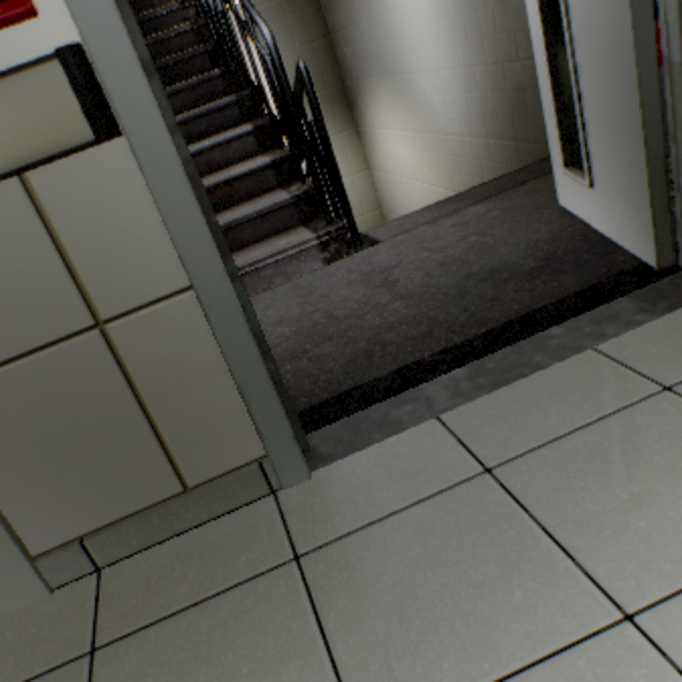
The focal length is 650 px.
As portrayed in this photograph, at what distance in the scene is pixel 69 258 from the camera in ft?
4.66

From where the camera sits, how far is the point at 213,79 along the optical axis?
14.2 feet

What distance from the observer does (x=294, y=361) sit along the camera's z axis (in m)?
2.46

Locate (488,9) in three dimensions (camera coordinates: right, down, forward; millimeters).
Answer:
(910, -2054, 4152)

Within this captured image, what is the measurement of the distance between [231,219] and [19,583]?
7.35ft

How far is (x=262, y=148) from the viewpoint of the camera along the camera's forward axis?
398 cm

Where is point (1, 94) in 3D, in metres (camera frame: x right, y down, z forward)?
(-0.65, -0.47, 1.24)

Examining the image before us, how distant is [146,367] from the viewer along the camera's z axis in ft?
5.08

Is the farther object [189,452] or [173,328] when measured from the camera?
[189,452]

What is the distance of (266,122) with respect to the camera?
391 centimetres

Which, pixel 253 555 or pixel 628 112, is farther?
pixel 628 112

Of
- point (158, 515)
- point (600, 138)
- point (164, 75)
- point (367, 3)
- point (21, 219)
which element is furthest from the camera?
point (367, 3)

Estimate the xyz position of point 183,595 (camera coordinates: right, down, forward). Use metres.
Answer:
(-0.37, 0.60, 1.49)

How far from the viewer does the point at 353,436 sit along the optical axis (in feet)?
6.15

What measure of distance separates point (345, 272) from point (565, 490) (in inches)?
76.8

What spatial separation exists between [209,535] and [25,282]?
30.3 inches

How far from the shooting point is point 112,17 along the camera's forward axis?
128cm

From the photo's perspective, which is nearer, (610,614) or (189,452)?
(610,614)

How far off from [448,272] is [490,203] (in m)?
0.85

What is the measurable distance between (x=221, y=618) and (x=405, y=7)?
16.7 ft

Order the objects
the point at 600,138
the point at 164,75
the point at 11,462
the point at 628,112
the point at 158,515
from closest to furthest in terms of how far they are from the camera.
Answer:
the point at 11,462
the point at 158,515
the point at 628,112
the point at 600,138
the point at 164,75

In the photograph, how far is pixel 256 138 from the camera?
13.0 ft

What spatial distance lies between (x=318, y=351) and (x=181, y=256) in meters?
1.07
